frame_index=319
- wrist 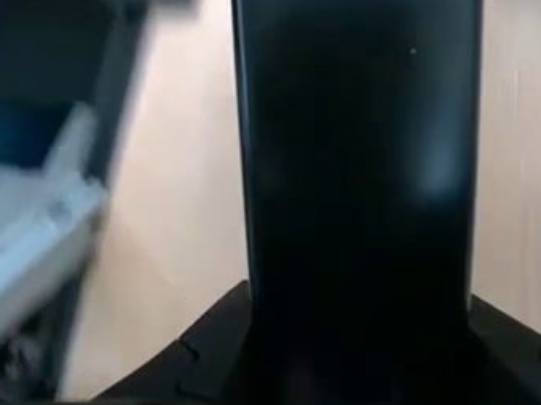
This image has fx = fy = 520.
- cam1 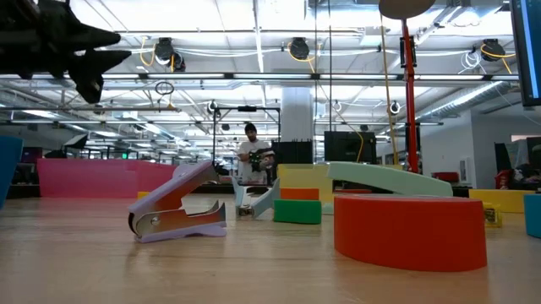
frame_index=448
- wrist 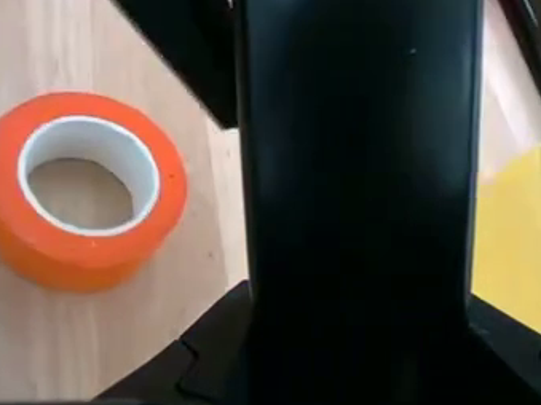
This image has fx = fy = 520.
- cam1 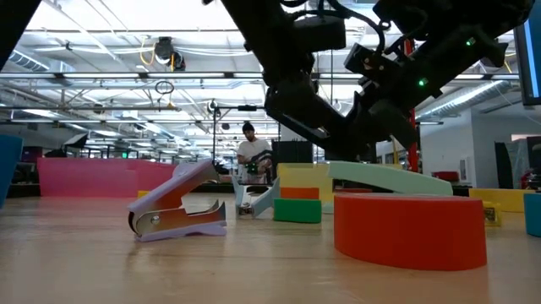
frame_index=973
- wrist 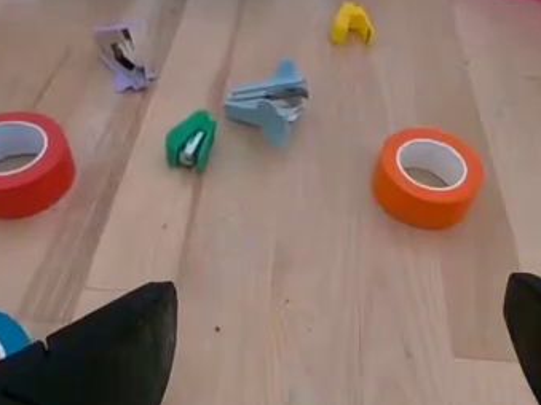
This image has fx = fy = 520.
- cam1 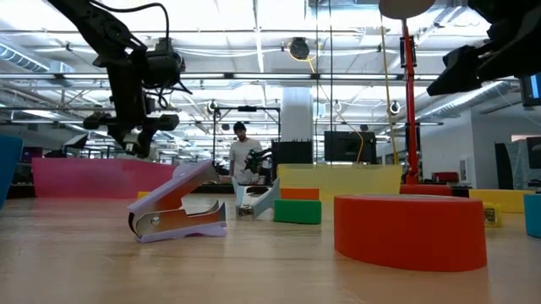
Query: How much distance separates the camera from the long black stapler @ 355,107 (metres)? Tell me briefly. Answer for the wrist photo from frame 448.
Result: Around 0.068 meters.
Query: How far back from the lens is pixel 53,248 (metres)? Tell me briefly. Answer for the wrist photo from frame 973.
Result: Approximately 0.275 meters.
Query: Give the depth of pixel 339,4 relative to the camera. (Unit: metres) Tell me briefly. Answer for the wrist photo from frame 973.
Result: Pixel 339,4 sits about 0.459 meters away.
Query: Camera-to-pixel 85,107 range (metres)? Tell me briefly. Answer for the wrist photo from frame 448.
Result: About 0.173 meters from the camera.
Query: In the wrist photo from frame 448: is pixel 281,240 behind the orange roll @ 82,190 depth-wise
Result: No
